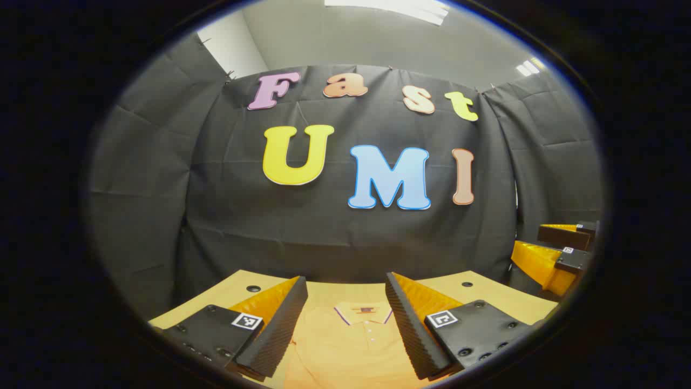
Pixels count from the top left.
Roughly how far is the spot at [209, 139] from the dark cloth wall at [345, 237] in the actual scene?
Roughly 108.1 centimeters.
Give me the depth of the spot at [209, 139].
Roughly 78.2 centimeters.
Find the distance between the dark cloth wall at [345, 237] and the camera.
Roughly 75.0 centimeters.
